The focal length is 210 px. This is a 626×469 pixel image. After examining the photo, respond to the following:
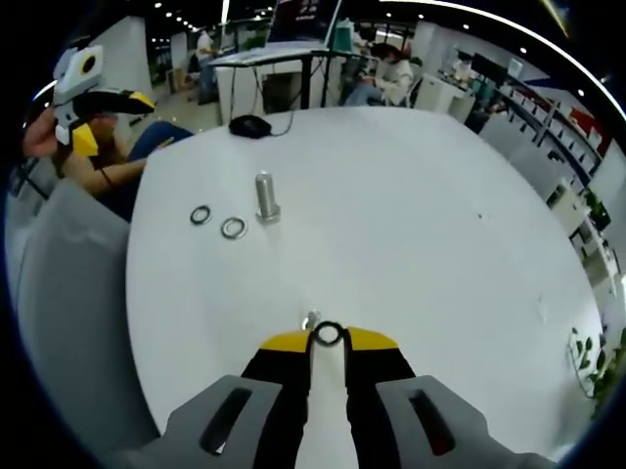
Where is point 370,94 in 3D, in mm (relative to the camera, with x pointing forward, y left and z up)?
(1521, -450, 1312)

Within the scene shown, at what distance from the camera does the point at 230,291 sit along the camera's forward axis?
0.678 ft

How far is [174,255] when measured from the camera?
8.78 inches

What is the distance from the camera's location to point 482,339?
0.607 feet

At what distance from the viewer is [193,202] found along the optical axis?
0.277 meters

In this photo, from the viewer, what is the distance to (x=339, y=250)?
0.817ft

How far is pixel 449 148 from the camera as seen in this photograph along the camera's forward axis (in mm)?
477

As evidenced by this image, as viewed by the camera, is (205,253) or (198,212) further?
(198,212)

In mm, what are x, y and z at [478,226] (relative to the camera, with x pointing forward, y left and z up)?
(301, -290, 22)

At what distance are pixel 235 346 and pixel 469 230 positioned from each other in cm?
38.0

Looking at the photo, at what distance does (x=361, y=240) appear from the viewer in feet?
0.852

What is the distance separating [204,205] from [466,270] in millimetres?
395

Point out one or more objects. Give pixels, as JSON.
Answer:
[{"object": "thin metal ring washer", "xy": [328, 335]}]

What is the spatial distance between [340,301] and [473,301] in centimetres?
18.8

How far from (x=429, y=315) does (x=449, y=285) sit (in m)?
0.055

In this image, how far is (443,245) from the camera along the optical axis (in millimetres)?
267

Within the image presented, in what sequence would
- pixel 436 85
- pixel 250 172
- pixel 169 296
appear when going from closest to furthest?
pixel 169 296 < pixel 250 172 < pixel 436 85

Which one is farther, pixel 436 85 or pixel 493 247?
pixel 436 85
